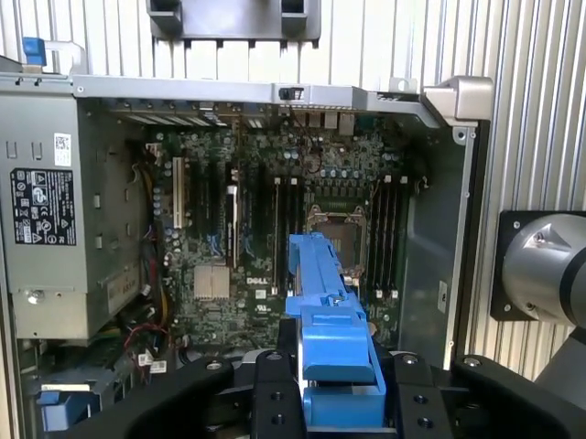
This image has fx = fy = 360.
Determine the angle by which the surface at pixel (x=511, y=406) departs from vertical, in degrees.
13
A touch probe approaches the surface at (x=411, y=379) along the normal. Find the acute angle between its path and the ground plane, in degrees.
1
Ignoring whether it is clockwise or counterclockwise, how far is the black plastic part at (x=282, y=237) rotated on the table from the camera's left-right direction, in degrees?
89
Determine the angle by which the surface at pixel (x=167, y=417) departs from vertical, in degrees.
36
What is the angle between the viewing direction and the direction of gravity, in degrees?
4
